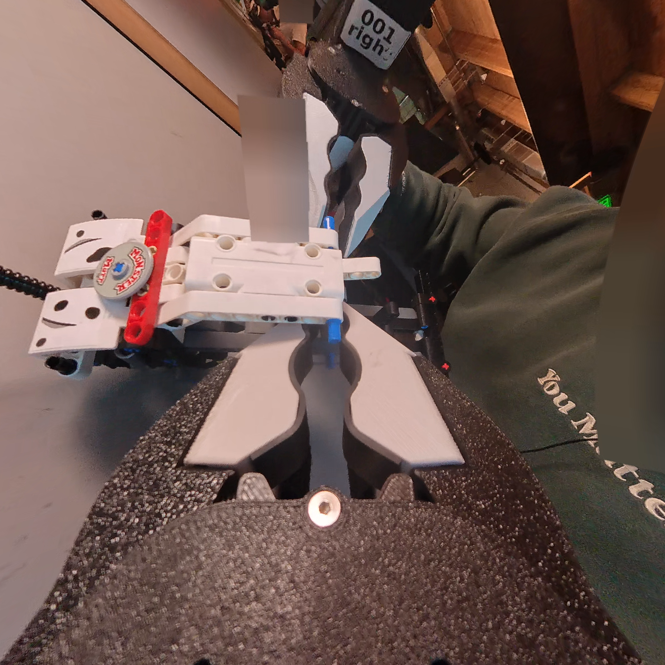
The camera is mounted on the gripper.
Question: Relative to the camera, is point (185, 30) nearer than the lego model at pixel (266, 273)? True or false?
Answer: false

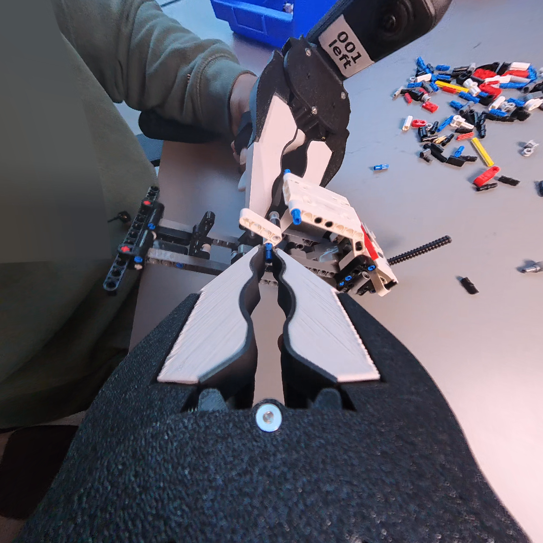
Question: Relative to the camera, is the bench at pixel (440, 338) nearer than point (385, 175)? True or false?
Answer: true

